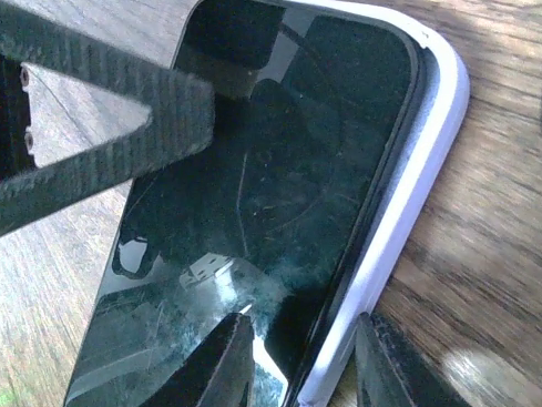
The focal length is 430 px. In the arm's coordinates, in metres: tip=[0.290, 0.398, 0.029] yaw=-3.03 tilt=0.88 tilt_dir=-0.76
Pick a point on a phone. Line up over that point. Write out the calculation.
Phone: at (282, 225)
Where the gripper would land: (311, 338)
Gap right in the image ≈ -0.007 m
Gap up in the image ≈ 0.026 m
Image right, in the arm's axes = (cos(yaw), sin(yaw)) = (cos(-3.03), sin(-3.03)) = (-0.994, -0.111)
Image up, in the arm's axes = (-sin(yaw), cos(yaw)) = (0.111, -0.994)
Move = gap right · image right + gap up · image up = -0.007 · (-0.994, -0.111) + 0.026 · (0.111, -0.994) = (0.010, -0.025) m
Goal = tip + move = (0.290, 0.398) + (0.010, -0.025) = (0.300, 0.373) m
Length of the move = √(0.010² + (-0.025)²) = 0.027 m
Lined up before moving (within 0.02 m)? 0.027 ≥ 0.02, so no
